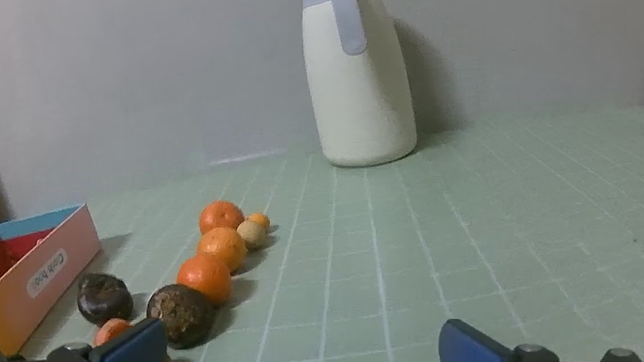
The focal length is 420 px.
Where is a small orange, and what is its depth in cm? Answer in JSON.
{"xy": [203, 273], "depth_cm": 29.0}
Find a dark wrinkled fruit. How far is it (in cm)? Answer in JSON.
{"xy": [184, 312], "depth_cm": 25.9}
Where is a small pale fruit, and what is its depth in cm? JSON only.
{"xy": [250, 230], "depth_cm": 37.6}
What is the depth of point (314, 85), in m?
0.53
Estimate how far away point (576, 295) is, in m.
0.22
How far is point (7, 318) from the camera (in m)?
0.28
